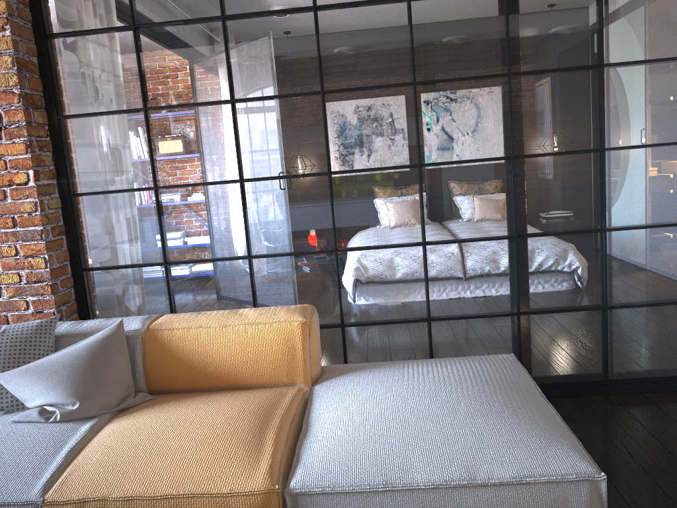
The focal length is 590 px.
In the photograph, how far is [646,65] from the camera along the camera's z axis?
2639 mm

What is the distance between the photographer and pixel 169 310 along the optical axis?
295cm

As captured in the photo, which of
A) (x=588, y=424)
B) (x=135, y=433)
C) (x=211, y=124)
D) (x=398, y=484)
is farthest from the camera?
(x=211, y=124)

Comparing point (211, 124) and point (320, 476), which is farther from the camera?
point (211, 124)

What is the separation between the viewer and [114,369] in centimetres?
224

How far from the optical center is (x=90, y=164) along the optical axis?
285 cm

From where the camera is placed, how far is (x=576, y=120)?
2694 mm

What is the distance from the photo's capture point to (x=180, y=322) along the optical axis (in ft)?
8.03

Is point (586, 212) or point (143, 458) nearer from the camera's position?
point (143, 458)

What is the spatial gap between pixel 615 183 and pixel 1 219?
2.85 metres

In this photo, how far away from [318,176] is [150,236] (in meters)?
0.89

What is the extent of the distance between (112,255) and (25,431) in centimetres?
111

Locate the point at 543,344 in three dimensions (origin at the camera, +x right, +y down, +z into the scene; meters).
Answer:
(1.00, 0.43, 2.87)

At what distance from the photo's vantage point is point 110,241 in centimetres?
291

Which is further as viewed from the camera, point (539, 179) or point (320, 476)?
point (539, 179)

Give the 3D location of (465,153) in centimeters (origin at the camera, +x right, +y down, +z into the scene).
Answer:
(59, -49, 274)

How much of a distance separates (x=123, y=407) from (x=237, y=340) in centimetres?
49

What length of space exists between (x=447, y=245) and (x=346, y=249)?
0.49 meters

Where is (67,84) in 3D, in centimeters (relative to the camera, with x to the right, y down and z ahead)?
(-129, -83, 280)

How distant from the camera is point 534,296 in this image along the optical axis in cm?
283

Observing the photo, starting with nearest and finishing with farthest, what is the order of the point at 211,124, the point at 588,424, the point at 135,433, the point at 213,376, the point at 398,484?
1. the point at 398,484
2. the point at 135,433
3. the point at 213,376
4. the point at 588,424
5. the point at 211,124

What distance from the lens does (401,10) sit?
266 cm

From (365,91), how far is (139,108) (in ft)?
3.52
